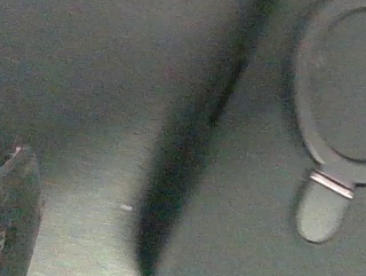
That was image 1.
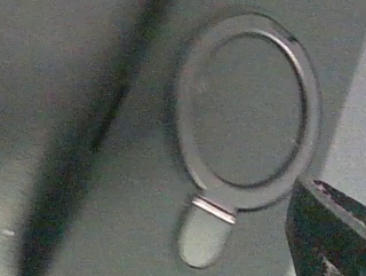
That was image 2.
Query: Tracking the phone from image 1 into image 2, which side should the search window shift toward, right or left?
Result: Left.
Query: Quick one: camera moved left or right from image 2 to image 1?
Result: Left.
